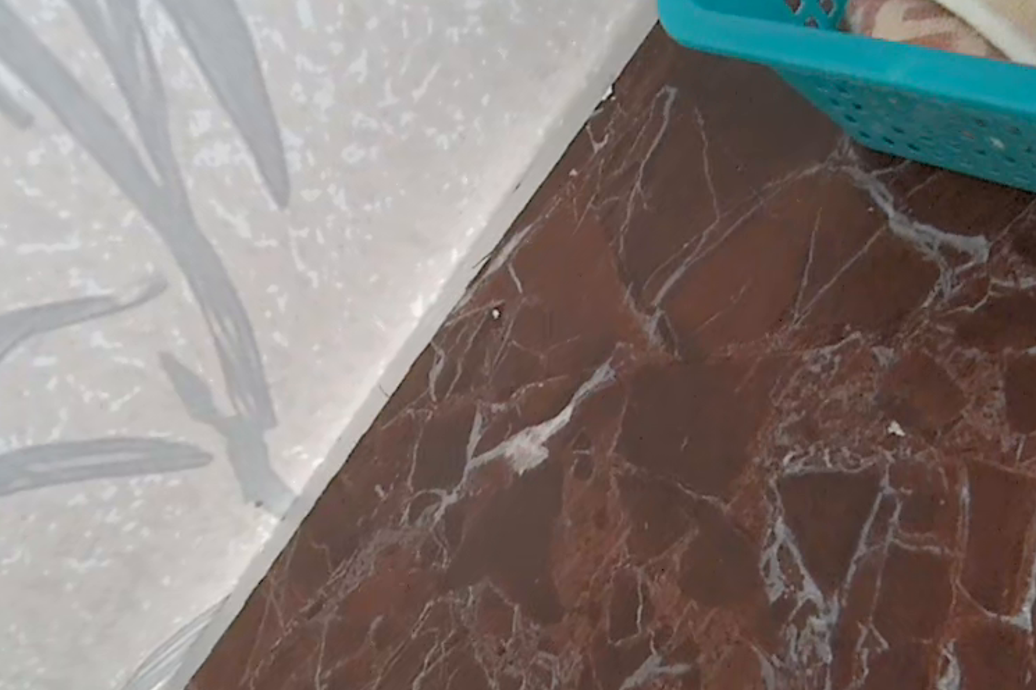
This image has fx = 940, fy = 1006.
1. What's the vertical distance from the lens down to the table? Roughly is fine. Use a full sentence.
The camera is 0.32 m above the table.
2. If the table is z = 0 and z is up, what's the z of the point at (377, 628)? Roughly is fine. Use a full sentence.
Measured up from the table, the point at (377, 628) is at 0.00 m.
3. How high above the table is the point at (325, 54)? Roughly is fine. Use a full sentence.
Measured up from the table, the point at (325, 54) is at 0.11 m.
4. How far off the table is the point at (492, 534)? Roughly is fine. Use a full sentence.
Measured up from the table, the point at (492, 534) is at 0.00 m.
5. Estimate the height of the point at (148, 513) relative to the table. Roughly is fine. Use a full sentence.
The point at (148, 513) is 0.05 m above the table.
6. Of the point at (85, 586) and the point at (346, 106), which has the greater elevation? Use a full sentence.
The one that's higher is the point at (346, 106).
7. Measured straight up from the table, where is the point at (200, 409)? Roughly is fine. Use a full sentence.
The point at (200, 409) is 0.06 m above the table.
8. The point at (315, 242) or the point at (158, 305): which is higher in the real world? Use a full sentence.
Of the point at (315, 242) and the point at (158, 305), the point at (158, 305) is higher.
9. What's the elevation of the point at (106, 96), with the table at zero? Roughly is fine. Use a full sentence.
Measured up from the table, the point at (106, 96) is at 0.18 m.
